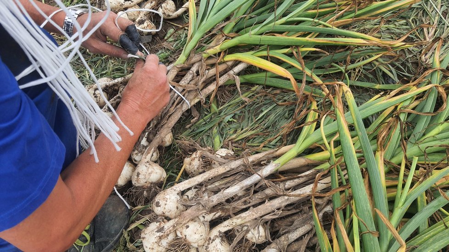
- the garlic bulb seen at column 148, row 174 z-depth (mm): 674
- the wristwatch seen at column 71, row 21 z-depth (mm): 588
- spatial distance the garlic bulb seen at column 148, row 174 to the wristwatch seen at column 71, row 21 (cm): 29.0
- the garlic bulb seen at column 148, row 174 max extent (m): 0.063
